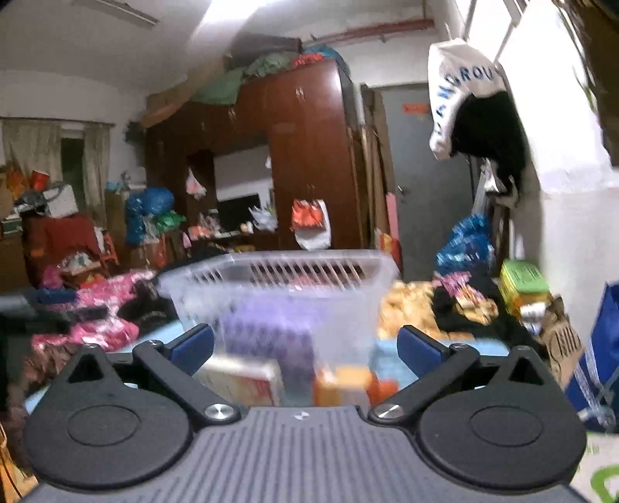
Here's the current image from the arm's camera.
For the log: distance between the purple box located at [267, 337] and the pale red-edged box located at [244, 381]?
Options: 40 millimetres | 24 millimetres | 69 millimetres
69 millimetres
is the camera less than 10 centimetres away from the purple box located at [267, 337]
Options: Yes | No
No
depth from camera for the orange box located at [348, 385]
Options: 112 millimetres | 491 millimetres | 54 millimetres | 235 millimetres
235 millimetres
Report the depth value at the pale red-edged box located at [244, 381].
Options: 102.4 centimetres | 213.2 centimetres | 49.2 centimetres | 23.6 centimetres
23.6 centimetres
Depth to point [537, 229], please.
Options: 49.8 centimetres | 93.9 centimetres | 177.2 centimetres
93.9 centimetres
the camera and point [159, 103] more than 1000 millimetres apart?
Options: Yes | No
Yes
